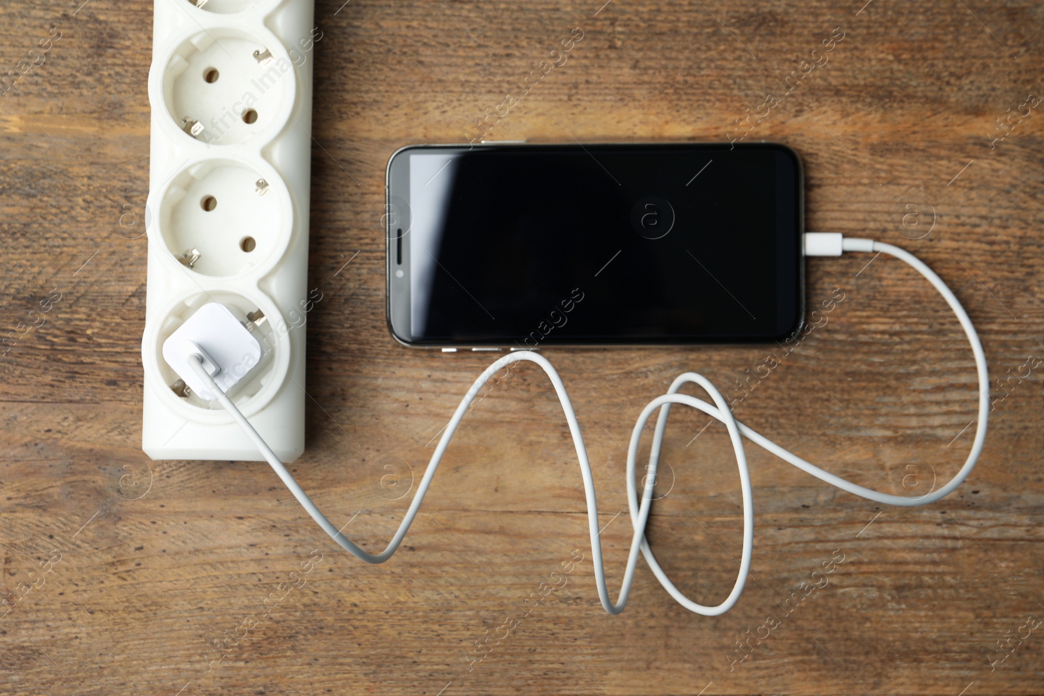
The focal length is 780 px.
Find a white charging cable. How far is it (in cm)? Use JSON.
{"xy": [657, 439], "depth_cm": 26.8}
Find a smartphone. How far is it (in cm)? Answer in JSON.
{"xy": [592, 243], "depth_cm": 28.0}
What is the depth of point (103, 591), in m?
0.28
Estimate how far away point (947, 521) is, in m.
0.28
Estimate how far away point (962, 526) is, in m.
0.28
